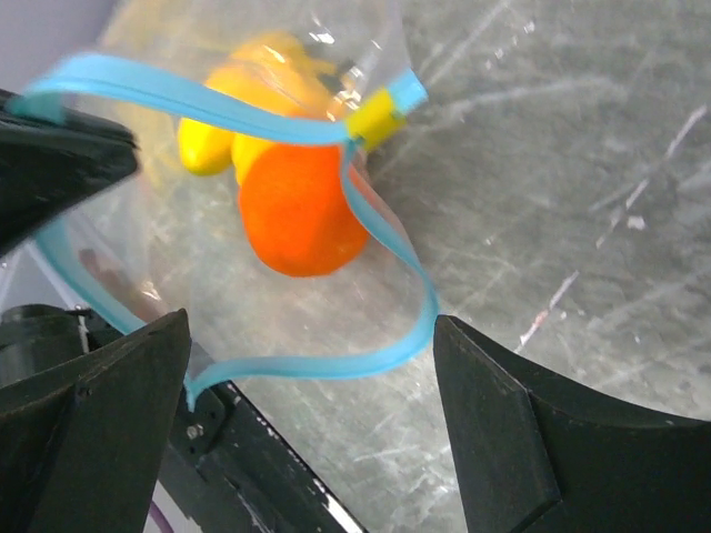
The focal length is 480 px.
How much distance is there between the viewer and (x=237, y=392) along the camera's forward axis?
15.05 inches

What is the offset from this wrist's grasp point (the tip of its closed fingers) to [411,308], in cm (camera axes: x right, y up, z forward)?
(4.9, -0.9, 16.6)

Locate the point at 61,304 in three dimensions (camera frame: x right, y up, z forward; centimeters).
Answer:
(-31.7, -4.1, 50.1)

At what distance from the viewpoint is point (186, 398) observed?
1.314 feet

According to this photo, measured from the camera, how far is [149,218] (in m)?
0.442

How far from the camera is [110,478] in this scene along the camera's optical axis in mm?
93

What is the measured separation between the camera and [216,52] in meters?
0.406

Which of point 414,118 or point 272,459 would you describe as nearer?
point 414,118

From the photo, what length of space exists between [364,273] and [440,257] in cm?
5.5

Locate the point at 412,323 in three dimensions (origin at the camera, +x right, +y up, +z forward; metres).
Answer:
(0.037, -0.037, 0.315)

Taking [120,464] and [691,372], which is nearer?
[120,464]

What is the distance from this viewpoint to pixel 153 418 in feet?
0.381

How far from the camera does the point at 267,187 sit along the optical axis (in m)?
0.235

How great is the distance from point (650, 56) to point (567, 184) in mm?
75

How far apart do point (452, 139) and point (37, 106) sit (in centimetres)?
23.5

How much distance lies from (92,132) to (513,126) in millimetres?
230

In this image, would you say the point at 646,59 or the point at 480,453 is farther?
the point at 646,59

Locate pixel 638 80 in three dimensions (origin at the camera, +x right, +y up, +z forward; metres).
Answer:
(0.148, 0.098, 0.258)

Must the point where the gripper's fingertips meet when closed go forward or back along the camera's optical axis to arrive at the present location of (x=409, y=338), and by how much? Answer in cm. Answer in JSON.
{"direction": "forward", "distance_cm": 16.2}

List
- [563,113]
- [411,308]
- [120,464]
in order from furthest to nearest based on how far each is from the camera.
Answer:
1. [411,308]
2. [563,113]
3. [120,464]

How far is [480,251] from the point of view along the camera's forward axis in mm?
295

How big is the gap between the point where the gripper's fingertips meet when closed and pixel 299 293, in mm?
212

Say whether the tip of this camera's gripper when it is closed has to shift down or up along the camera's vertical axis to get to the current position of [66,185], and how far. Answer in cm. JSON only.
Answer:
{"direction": "up", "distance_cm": 4.3}

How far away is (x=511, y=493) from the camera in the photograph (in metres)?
0.087

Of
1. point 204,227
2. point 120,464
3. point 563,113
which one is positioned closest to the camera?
point 120,464

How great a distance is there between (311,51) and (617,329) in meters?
0.277

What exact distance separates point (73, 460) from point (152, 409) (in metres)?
0.035
